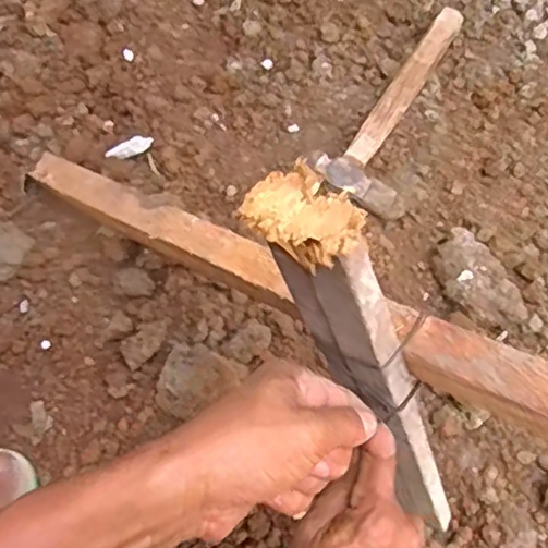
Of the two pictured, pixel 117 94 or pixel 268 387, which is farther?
pixel 117 94

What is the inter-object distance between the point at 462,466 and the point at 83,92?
0.57 meters

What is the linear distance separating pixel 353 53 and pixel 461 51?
13.5 cm

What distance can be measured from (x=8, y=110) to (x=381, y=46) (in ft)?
1.46

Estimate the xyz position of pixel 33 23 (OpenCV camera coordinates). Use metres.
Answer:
(-0.276, -0.287, 0.790)

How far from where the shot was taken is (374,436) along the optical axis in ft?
1.29

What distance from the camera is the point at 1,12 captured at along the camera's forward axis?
80.3cm

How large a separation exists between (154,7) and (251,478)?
664 mm

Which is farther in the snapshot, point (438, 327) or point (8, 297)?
point (8, 297)

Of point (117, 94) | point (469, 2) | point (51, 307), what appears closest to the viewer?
point (51, 307)

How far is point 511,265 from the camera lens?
28.47 inches

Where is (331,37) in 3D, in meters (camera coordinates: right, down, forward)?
(0.069, -0.281, 0.823)

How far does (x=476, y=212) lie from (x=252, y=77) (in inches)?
11.95

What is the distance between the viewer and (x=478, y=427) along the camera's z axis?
661 mm

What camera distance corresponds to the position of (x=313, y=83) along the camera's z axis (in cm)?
81.0

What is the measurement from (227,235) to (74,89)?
362 millimetres

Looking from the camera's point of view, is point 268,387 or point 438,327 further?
point 438,327

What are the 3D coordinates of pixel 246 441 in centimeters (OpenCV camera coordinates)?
(-1.3, 8.1, 33.3)

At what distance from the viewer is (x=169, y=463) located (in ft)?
1.06

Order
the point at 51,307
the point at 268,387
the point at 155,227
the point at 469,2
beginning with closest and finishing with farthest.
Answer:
the point at 268,387 < the point at 155,227 < the point at 51,307 < the point at 469,2

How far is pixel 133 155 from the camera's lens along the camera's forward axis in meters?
0.77

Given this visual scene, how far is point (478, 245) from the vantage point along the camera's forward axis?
28.35 inches

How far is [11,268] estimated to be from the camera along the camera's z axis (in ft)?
2.36
